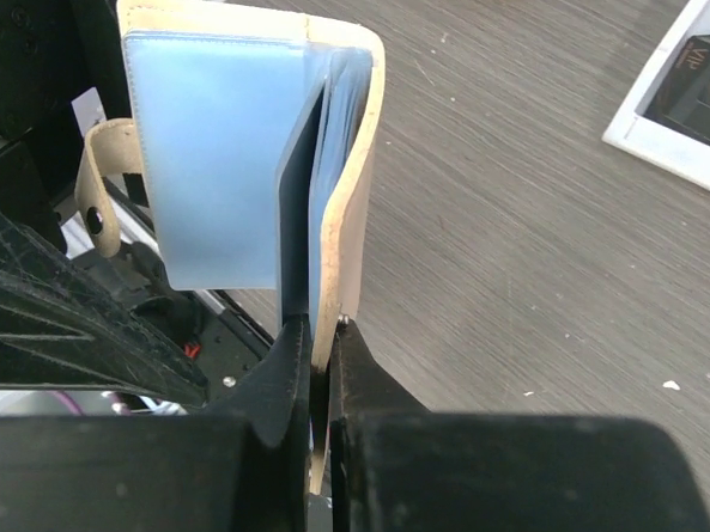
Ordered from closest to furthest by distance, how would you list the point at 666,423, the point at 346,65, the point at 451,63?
the point at 346,65
the point at 666,423
the point at 451,63

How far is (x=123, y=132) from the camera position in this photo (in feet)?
0.563

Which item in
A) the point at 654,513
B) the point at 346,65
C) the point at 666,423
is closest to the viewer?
the point at 654,513

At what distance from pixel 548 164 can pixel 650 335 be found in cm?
16.5

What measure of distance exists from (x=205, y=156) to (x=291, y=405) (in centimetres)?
10.6

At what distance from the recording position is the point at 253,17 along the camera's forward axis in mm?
143

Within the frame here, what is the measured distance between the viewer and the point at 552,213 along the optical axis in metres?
0.458

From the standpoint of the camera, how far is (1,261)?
4.64 inches

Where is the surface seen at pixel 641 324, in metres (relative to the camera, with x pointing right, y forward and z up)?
(0.230, 0.426, -0.047)

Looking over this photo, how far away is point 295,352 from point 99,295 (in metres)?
0.059

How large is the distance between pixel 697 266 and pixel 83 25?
0.454m

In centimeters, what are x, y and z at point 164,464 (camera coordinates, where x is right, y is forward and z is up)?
(-1.2, 3.2, -1.2)

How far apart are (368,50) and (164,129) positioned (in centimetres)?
6.8

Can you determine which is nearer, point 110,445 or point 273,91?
point 110,445

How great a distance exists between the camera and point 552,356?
43.7 cm

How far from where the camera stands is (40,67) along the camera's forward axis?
15.3 centimetres

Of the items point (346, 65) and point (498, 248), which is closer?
point (346, 65)

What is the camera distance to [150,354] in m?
0.138

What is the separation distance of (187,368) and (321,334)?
52 mm

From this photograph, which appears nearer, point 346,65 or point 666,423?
point 346,65

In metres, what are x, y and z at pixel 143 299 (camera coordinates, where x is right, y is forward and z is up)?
(-0.165, 0.394, -0.026)

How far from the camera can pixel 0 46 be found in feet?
0.457

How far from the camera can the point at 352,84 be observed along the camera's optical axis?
0.421 feet
